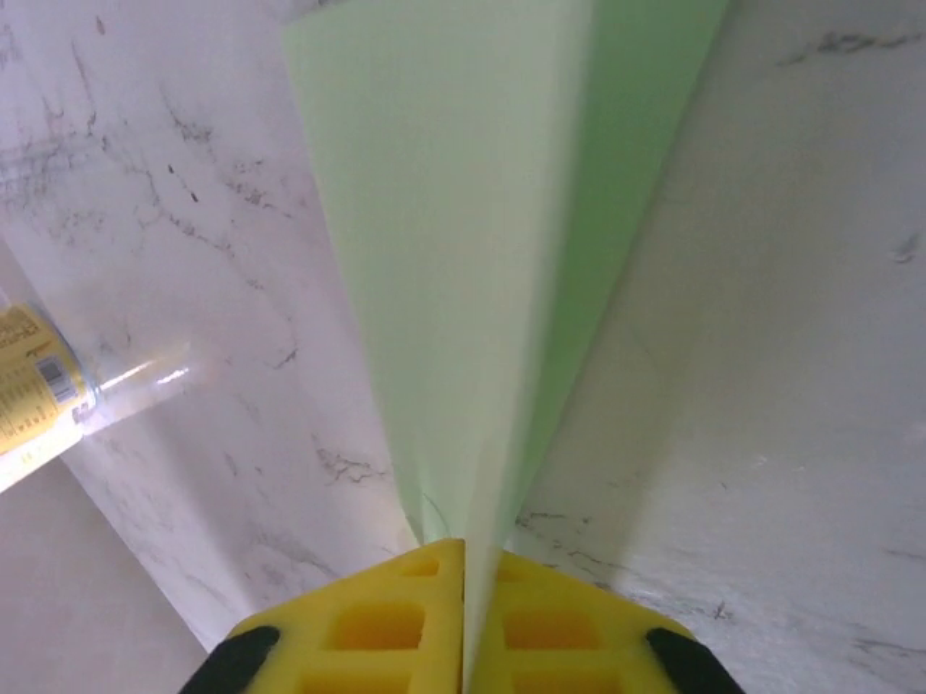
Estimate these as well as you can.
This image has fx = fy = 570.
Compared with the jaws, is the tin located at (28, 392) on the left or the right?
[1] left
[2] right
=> 1
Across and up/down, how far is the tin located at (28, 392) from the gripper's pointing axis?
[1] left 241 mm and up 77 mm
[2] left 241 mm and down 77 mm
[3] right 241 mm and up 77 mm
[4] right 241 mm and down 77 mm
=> 2
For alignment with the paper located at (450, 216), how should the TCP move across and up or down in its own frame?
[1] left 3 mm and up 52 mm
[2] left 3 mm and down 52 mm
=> 1
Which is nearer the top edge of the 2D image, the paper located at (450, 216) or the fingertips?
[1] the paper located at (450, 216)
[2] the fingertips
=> 1
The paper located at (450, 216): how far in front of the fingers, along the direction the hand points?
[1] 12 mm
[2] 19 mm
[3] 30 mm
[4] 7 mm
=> 3
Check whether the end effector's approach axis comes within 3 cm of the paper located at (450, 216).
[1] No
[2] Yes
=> 1
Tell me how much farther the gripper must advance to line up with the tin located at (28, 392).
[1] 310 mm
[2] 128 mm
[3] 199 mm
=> 3
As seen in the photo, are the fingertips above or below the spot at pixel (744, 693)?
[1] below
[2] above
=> 2
